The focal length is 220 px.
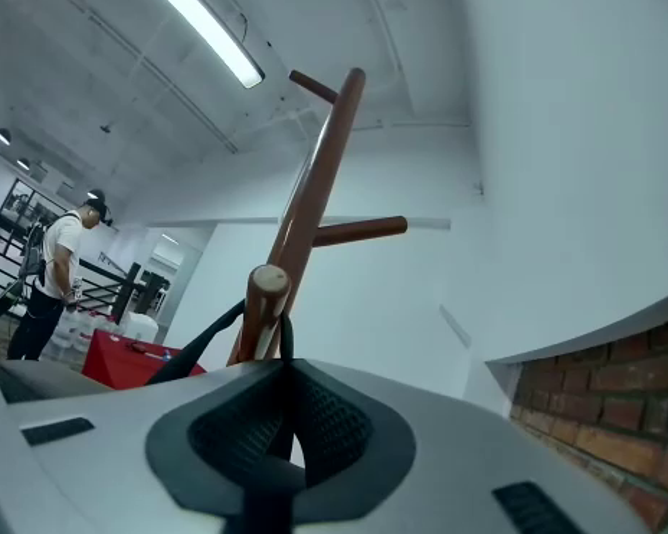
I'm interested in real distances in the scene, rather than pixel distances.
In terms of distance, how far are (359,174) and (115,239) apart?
19.092 ft

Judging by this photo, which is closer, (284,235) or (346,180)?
(284,235)

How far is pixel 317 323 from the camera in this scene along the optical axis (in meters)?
1.278

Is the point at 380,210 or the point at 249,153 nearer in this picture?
the point at 380,210

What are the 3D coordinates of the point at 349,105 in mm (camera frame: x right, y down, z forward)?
(25, -199, 237)

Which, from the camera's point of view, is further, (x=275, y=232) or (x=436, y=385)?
(x=275, y=232)

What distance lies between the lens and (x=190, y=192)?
9.077 ft

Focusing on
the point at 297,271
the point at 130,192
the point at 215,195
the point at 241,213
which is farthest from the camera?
the point at 130,192

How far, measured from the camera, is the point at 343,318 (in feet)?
4.041

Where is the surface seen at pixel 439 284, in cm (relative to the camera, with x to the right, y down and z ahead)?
(54.5, 9.1, 110.8)

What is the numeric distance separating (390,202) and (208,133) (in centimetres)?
284.8

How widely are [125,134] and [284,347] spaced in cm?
470.1

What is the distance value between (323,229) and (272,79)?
2411 mm

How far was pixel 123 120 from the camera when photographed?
2.058m

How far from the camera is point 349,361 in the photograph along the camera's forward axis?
3.684 feet

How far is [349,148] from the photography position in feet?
5.683

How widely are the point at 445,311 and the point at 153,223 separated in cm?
430.9

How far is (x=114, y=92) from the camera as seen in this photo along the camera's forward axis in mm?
1590

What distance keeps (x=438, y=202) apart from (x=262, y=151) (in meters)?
2.118

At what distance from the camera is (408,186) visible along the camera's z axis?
138.0cm

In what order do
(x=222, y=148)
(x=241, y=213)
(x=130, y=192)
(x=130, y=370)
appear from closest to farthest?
(x=130, y=370)
(x=241, y=213)
(x=222, y=148)
(x=130, y=192)

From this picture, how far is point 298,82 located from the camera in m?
0.251

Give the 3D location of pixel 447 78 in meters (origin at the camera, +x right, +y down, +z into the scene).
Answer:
(0.837, -1.262, 1.166)
